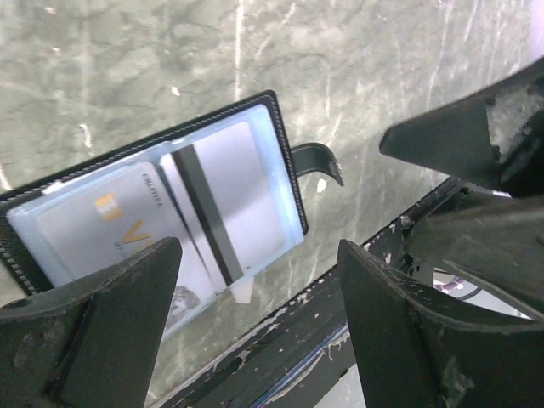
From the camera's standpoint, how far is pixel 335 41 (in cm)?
23.1

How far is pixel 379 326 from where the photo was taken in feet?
0.317

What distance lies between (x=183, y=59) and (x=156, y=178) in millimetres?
63

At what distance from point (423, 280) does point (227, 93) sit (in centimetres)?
30.5

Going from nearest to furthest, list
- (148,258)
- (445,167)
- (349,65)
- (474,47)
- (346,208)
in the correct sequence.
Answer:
(148,258)
(445,167)
(349,65)
(346,208)
(474,47)

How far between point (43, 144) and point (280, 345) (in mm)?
206

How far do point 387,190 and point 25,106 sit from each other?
0.270 meters

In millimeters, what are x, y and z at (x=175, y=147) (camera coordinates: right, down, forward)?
(-48, -29, 165)

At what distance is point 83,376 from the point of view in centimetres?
7.6

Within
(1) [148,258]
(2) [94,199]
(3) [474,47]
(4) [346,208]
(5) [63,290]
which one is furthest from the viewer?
(3) [474,47]

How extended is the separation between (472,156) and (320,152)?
0.325 ft

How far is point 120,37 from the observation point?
0.493ft

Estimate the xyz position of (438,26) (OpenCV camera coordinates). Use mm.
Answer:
(155, -167, 306)

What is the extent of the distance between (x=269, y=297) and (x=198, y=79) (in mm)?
153

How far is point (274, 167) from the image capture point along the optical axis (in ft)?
0.666

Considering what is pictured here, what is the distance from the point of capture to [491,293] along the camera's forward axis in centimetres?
10.7

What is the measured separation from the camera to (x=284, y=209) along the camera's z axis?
0.705 feet

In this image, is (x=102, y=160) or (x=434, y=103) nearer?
(x=102, y=160)

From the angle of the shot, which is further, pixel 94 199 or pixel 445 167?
pixel 445 167

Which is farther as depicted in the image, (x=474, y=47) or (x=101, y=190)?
(x=474, y=47)

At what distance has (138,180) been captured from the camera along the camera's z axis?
0.157m

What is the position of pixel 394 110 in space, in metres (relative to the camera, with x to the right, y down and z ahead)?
(0.108, -0.083, 0.289)

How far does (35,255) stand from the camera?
13.8cm
